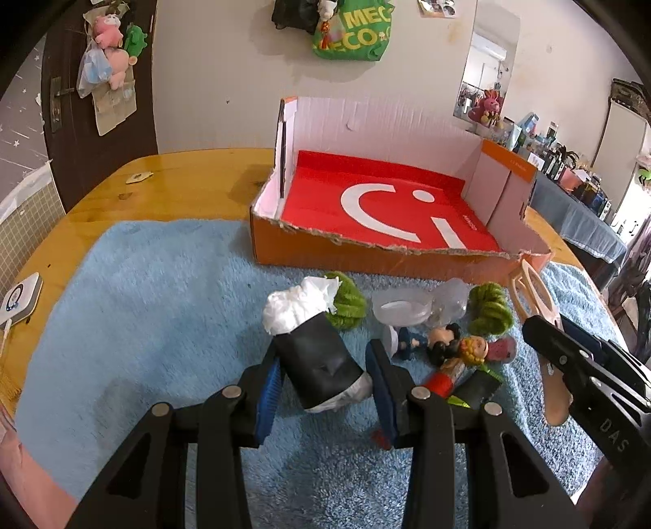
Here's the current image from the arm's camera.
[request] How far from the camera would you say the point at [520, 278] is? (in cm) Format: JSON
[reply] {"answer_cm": 13.1}
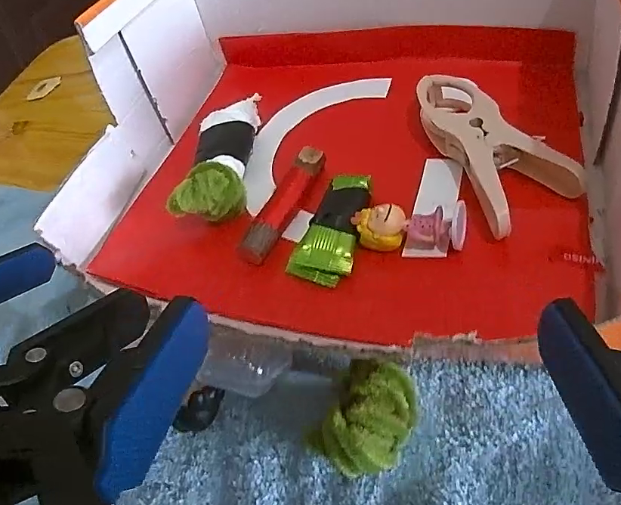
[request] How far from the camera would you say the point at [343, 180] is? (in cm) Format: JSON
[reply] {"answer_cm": 22.9}
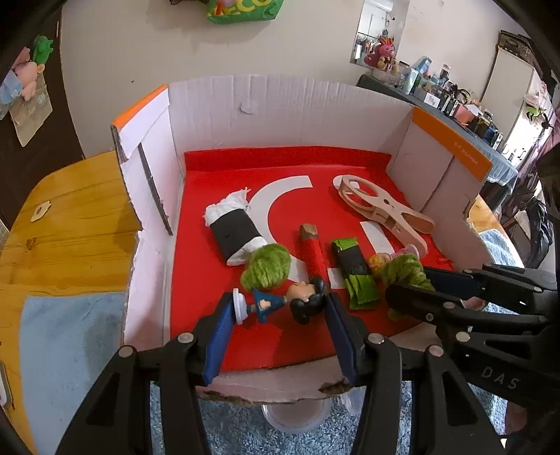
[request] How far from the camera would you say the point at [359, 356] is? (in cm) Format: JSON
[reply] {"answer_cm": 6.7}
